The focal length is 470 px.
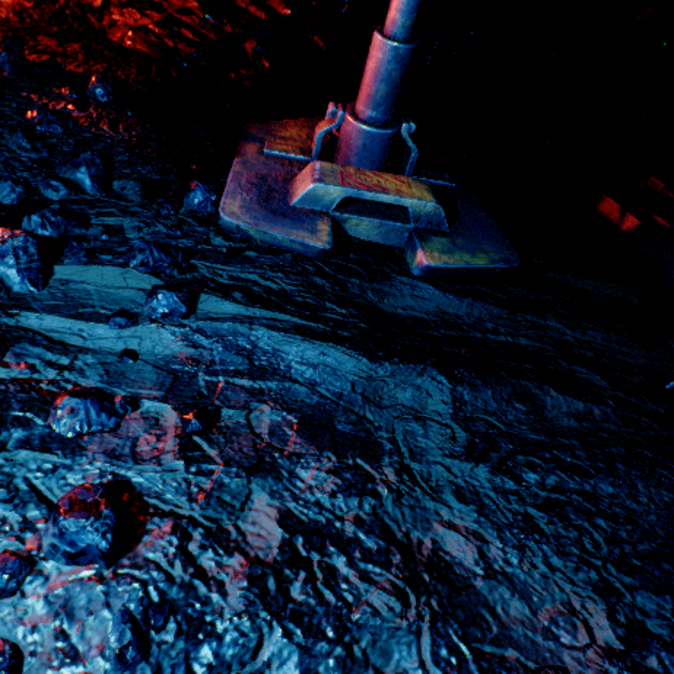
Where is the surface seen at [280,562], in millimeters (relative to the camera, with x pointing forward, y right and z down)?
(1309, -164, 645)

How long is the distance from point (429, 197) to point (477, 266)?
511 mm

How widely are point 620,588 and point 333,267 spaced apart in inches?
69.7

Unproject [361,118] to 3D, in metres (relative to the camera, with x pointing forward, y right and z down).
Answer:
(3.01, 0.14, -1.38)

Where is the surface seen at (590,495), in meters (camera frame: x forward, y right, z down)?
(1.76, 0.91, 0.58)

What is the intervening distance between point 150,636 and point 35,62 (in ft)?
13.3

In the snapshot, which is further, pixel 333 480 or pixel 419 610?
pixel 333 480

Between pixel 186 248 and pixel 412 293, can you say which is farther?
pixel 412 293

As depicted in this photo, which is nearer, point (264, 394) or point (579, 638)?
point (579, 638)

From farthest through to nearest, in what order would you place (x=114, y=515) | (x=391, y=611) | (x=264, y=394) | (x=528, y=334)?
1. (x=528, y=334)
2. (x=264, y=394)
3. (x=391, y=611)
4. (x=114, y=515)

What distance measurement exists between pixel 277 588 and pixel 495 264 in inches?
79.7

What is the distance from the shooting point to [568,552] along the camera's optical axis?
1564mm

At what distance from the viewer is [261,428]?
1653mm

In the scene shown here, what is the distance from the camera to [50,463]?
53.9 inches

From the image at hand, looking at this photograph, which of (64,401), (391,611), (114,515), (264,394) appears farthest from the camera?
(264,394)

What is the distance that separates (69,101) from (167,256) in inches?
71.5

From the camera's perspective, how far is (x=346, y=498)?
1.52 metres

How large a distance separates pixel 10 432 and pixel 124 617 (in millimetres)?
709

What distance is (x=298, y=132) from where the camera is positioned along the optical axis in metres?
3.65

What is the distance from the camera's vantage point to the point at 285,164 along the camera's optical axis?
122 inches

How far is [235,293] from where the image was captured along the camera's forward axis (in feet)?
7.00

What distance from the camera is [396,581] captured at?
1.36m

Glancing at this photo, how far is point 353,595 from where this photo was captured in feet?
4.25
